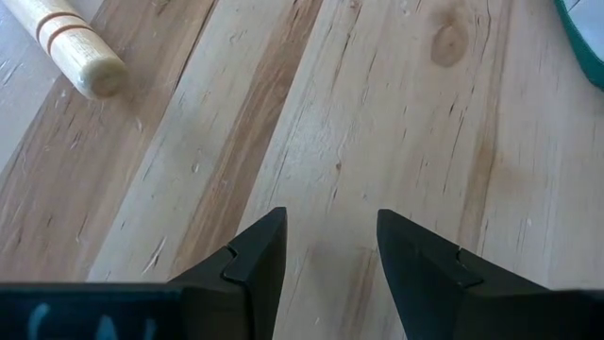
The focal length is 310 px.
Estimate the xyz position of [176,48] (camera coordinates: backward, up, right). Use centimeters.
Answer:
(-13.2, 5.4, -5.6)

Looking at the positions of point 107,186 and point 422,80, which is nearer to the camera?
point 107,186

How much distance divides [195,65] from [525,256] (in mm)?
166

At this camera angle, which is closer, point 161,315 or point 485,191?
point 161,315

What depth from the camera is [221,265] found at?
0.213 ft

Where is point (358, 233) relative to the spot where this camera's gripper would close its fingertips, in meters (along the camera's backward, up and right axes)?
(-0.016, -0.006, 0.012)

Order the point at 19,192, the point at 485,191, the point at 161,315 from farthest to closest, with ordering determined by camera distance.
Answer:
the point at 485,191 > the point at 19,192 > the point at 161,315

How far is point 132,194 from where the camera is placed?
4.63 inches

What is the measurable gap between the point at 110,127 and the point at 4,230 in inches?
2.01

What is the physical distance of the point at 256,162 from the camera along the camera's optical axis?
126 mm

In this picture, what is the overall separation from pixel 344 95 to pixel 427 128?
4.1cm

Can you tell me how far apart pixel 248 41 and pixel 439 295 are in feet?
0.407

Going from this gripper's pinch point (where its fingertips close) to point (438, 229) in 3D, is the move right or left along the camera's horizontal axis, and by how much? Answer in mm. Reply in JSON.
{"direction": "right", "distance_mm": 47}

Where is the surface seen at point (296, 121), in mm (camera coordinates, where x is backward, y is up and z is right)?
(-132, 22, -3)

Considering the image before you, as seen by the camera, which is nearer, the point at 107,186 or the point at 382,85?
the point at 107,186

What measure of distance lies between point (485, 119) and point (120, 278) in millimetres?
170

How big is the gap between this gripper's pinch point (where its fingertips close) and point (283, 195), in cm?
2.6

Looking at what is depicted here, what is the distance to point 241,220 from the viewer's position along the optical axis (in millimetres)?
121

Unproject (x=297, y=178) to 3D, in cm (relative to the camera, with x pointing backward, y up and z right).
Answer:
(-12.7, -0.2, -0.3)

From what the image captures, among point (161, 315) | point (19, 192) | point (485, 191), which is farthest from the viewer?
point (485, 191)

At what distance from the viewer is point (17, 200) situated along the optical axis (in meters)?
0.112

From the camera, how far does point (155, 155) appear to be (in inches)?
4.79

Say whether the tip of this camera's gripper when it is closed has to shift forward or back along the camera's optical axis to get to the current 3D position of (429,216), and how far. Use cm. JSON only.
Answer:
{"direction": "forward", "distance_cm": 2.1}

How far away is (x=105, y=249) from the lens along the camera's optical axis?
112 mm

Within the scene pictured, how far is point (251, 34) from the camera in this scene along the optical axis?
138 millimetres

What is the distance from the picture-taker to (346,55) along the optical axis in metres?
0.142
